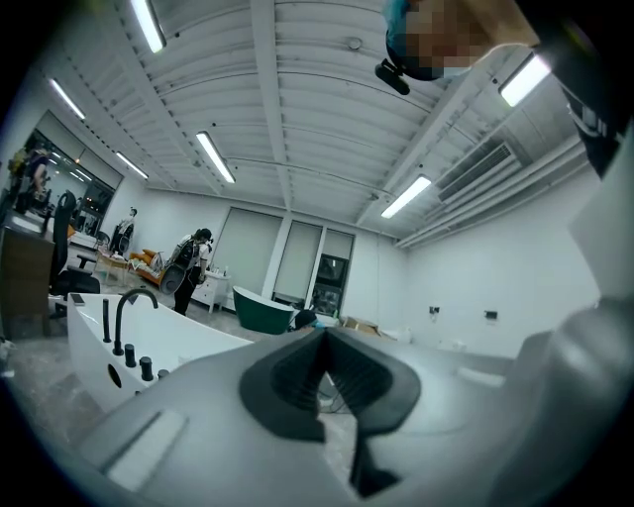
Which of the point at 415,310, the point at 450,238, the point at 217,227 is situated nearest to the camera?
the point at 450,238

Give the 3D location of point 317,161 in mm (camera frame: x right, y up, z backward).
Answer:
(-31, 1416, -2107)

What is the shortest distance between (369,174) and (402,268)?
253.4cm

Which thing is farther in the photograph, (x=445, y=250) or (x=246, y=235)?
(x=246, y=235)

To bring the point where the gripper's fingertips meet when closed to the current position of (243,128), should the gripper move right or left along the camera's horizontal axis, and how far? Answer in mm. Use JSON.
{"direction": "left", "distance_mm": 1074}

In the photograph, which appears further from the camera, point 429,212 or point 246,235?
point 246,235

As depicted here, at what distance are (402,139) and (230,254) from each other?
3.909 meters

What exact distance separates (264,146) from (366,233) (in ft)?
9.537

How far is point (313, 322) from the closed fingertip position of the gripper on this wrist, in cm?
117.0

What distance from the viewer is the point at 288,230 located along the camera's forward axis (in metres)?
3.507

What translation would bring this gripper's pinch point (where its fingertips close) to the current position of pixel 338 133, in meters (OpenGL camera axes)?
(0.224, 1.538, -1.439)

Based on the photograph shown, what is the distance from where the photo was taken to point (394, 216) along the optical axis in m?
3.002

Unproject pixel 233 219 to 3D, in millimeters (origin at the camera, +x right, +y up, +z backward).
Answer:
(-2203, 862, -3462)

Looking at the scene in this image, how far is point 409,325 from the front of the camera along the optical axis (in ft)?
9.254

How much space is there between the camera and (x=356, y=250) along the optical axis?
353.5 cm

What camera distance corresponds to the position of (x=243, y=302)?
7.782 feet

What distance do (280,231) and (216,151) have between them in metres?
2.122

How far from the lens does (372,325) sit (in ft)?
7.061

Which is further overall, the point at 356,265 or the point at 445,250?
the point at 356,265

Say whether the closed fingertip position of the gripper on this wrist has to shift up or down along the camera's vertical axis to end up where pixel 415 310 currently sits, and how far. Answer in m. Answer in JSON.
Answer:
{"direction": "down", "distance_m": 1.199}

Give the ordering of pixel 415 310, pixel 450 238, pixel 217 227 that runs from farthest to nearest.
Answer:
pixel 217 227 > pixel 415 310 > pixel 450 238

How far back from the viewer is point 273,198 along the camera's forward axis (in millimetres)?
3402

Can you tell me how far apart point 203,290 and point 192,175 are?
2785mm

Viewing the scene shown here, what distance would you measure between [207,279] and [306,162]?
2.875 metres

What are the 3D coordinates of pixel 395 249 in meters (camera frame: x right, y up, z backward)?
(1.982, 0.102, -3.638)

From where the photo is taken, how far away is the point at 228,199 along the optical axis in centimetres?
344.8

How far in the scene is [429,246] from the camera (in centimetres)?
289.8
